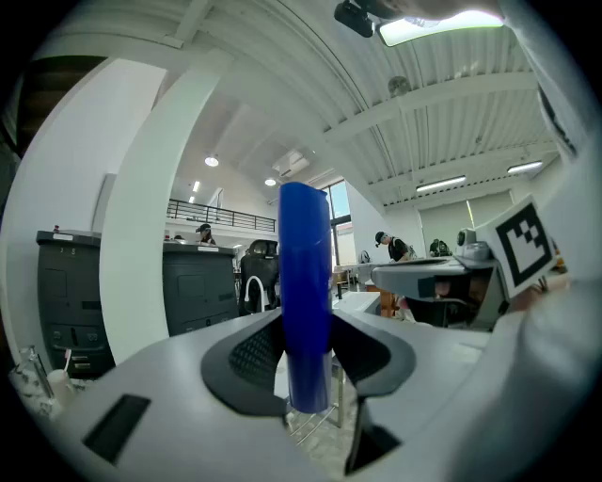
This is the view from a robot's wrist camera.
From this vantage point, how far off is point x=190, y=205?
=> 495.9 centimeters
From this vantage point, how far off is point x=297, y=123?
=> 137.8 centimeters
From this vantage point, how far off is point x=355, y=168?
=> 243.0 centimeters
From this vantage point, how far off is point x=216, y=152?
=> 462.9 centimeters
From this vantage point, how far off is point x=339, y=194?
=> 603.6 centimeters
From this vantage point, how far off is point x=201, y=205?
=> 526.7 centimeters
